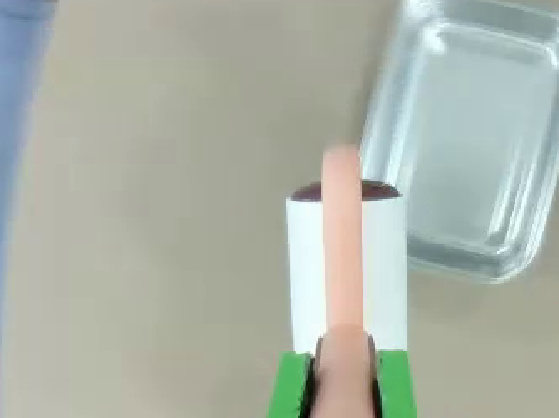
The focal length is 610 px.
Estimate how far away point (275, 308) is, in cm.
49.1
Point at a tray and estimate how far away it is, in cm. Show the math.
Location: (476, 96)
Edge pixels: (435, 267), (496, 1)
Apparent size = sqrt((496 - 435)**2 + (267 - 1)**2) = 273 px
Physical size ~ 18.8 cm
Distance = focal length * physical size / apparent size = 610 * 18.8 / 273 = 42.0 cm
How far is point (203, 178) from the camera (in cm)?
49.8
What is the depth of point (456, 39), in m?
0.415
